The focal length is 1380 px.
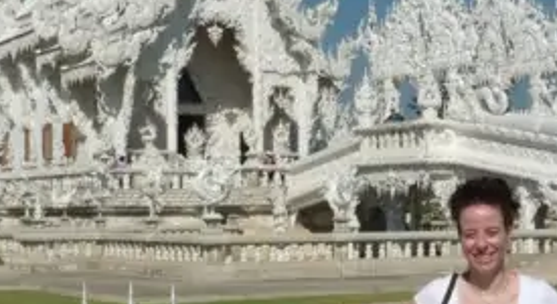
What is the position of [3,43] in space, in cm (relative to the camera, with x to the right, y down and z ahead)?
(-874, -345, 4417)

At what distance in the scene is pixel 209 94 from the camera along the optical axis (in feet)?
134

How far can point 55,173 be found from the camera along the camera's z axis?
3742 cm

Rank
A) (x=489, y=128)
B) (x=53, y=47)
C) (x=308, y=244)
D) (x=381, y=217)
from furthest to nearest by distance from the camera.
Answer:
(x=53, y=47) > (x=381, y=217) > (x=489, y=128) > (x=308, y=244)

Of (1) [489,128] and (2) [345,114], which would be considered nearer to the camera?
(1) [489,128]

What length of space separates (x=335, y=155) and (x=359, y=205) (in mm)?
1417

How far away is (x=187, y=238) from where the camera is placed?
22.2m

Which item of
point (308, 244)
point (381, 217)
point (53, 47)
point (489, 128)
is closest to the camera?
point (308, 244)

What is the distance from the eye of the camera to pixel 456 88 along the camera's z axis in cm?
2968

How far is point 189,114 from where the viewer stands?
133 ft

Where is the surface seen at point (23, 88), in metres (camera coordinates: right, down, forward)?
(-8.05, -2.02, 43.94)

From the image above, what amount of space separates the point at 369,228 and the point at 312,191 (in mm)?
2181

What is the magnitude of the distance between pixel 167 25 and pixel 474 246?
3222cm

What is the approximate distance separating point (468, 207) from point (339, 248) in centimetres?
1816

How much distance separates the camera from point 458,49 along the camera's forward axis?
30982 mm

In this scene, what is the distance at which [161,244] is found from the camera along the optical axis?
912 inches

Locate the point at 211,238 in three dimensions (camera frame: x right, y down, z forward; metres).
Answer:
(-1.05, 1.35, 21.73)

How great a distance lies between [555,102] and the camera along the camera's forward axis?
108 ft

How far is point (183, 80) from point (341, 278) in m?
20.3

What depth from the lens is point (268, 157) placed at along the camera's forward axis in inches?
1453

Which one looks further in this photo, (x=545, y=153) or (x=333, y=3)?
(x=333, y=3)

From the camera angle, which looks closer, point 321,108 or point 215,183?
point 215,183

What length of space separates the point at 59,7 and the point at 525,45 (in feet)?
42.9
